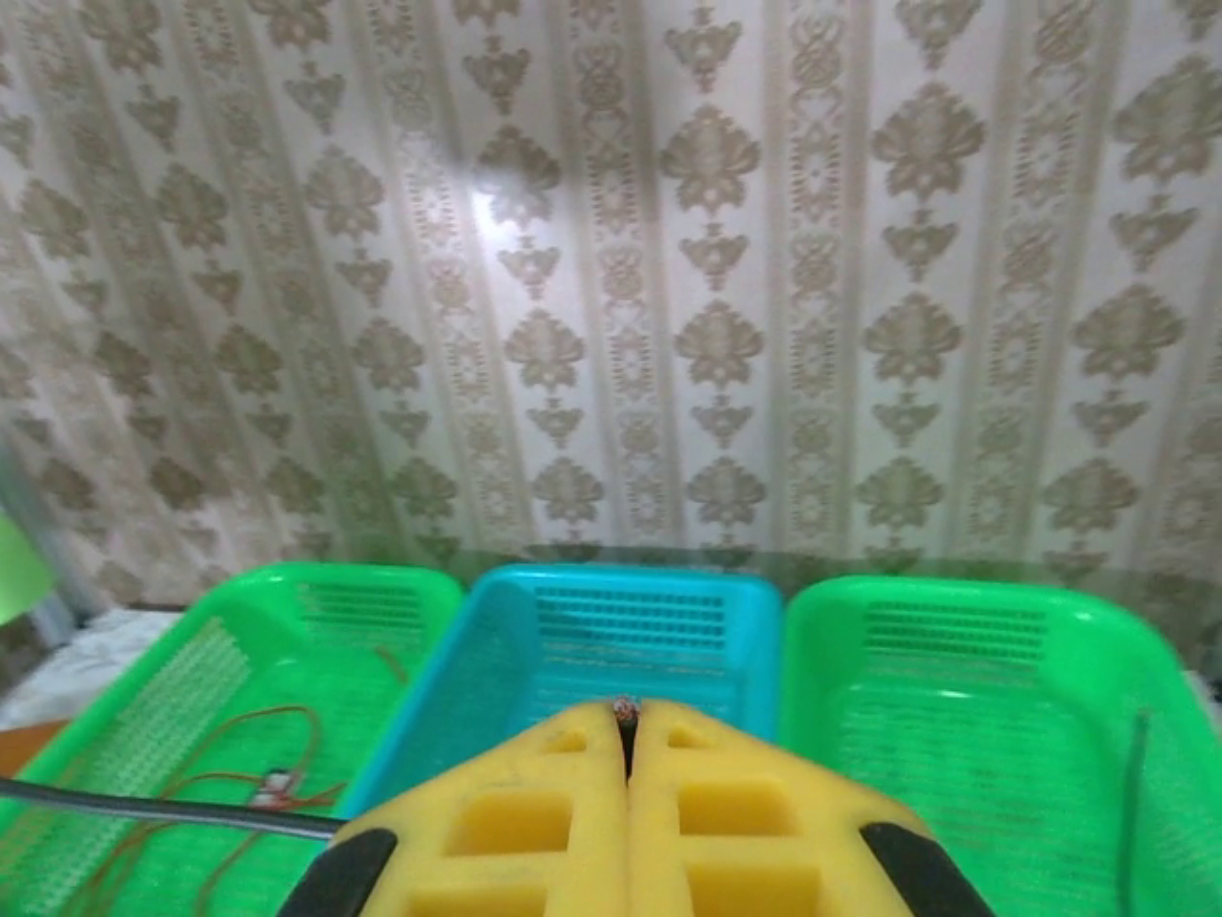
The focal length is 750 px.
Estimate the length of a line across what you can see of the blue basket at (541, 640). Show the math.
True size: about 28.1 cm
Edge pixels: (410, 695), (780, 627)
Size in the image = sqrt((780 - 410)^2 + (695 - 627)^2) = 376 px
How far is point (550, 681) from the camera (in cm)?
67.7
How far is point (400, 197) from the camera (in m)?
0.57
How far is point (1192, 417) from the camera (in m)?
0.53
